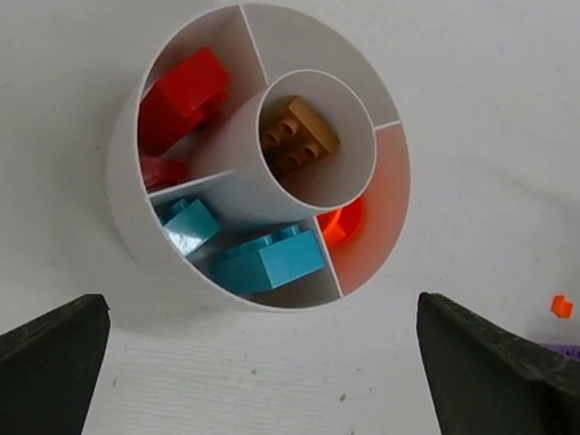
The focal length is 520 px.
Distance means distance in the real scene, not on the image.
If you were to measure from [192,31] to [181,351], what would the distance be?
17.4 centimetres

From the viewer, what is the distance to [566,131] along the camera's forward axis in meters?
0.526

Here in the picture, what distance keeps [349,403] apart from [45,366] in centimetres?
27.6

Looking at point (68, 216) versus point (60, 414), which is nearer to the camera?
point (60, 414)

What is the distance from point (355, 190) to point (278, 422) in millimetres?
171

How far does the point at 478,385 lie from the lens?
0.104 meters

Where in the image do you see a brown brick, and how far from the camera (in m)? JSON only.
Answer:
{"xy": [298, 136], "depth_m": 0.258}

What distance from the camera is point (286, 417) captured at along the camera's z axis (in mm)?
326

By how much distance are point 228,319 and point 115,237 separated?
84 mm

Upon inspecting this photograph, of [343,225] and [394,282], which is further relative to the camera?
[394,282]

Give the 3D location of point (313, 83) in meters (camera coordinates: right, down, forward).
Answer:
(0.010, -0.060, 0.239)

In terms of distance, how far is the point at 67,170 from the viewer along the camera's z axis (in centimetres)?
28.3

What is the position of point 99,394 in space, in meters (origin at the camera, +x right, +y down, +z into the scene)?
(-0.103, 0.096, 0.273)

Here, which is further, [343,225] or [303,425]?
[303,425]

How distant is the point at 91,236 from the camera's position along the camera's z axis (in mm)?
284

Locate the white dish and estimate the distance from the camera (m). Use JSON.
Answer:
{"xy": [125, 188], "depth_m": 0.232}

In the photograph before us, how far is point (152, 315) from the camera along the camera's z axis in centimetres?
29.4

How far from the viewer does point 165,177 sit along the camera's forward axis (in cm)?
26.3

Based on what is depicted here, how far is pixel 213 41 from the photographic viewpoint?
252 millimetres
